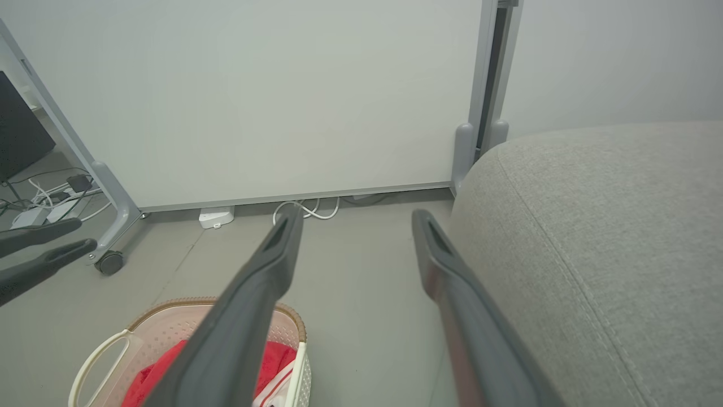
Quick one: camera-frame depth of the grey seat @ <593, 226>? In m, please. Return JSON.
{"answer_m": 0.218}
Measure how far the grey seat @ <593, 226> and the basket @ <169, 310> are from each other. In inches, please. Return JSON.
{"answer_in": 22.3}
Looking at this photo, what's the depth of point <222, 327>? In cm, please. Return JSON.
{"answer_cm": 6.1}
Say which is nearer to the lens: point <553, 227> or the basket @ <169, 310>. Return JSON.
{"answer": "point <553, 227>"}
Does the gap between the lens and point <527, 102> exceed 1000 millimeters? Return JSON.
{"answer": false}
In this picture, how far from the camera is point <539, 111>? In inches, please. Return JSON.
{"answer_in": 24.4}
